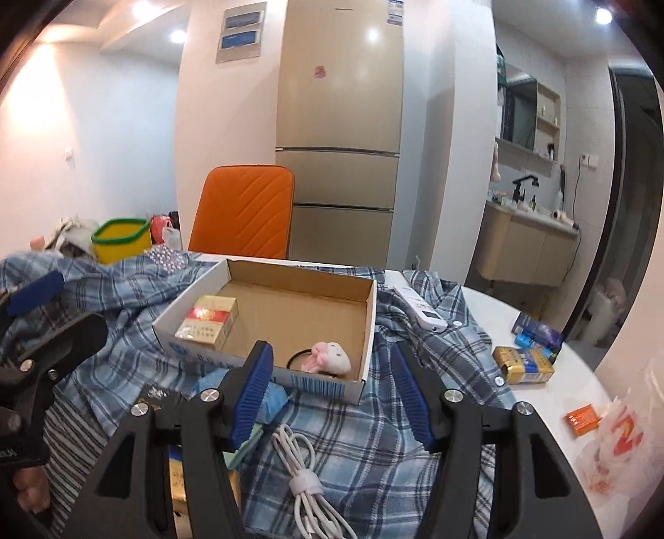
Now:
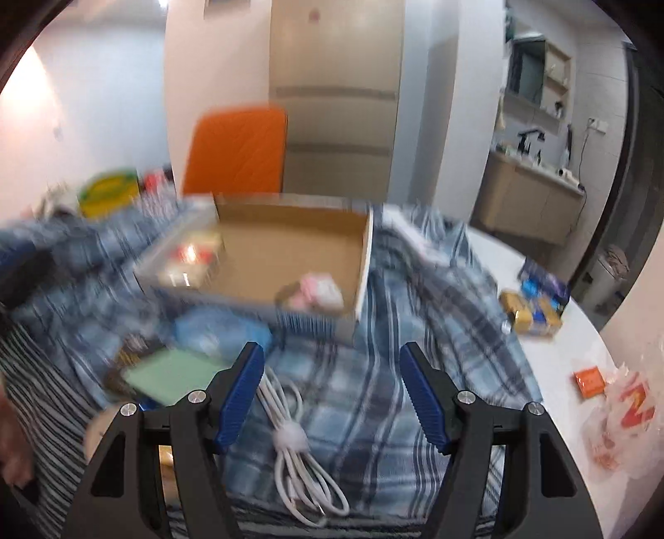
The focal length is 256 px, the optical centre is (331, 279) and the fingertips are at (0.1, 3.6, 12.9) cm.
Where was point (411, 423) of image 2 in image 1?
[412, 468]
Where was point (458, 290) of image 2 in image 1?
[455, 350]
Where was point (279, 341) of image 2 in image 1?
[293, 400]
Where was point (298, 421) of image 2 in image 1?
[311, 469]
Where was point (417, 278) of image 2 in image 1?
[417, 341]
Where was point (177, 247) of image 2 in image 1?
[193, 305]
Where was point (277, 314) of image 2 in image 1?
[291, 375]
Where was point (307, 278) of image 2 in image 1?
[317, 342]
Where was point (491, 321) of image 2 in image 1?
[484, 377]
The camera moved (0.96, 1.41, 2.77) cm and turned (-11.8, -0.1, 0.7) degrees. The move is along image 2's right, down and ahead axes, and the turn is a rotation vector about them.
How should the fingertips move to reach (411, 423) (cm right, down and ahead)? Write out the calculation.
Same point in image 1: (412, 468)
Lens distortion: too large to triangulate
Depth: about 15.5 cm
Right of the camera: about 5.6 cm
Down from the camera: about 10.2 cm
Offset = (right, down, depth) - fingertips = (5.6, 10.2, 15.5) - (0.1, 3.6, 12.9) = (5.5, 6.6, 2.6) cm
If I closed now, would that point be between the fingertips? no
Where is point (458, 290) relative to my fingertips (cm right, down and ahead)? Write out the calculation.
Same point in image 1: (455, 350)
Lens distortion: too large to triangulate
Depth: about 22.9 cm
Right of the camera: about 12.4 cm
Down from the camera: about 1.1 cm
Offset = (right, down, depth) - fingertips = (12.4, 1.1, 22.9) - (0.1, 3.6, 12.9) = (12.3, -2.5, 10.0) cm
If I closed now, would that point be between the fingertips? no
